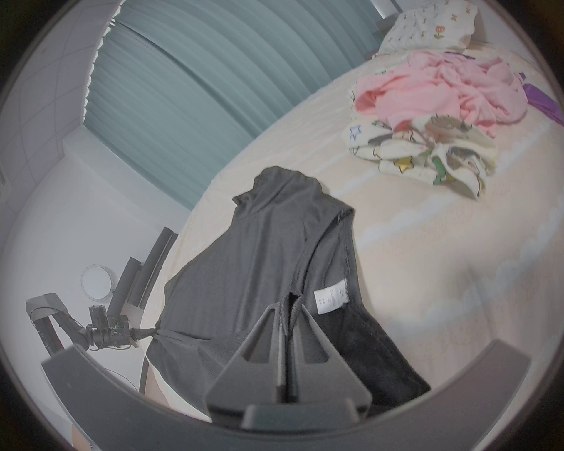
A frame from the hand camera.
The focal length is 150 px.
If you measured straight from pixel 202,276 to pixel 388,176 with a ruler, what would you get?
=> 373 mm
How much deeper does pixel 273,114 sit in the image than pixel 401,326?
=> 1143 mm
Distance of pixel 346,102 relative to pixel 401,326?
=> 505 mm
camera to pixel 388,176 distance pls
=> 141 mm
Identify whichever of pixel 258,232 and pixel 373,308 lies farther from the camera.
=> pixel 258,232
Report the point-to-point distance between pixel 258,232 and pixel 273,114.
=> 1420 mm
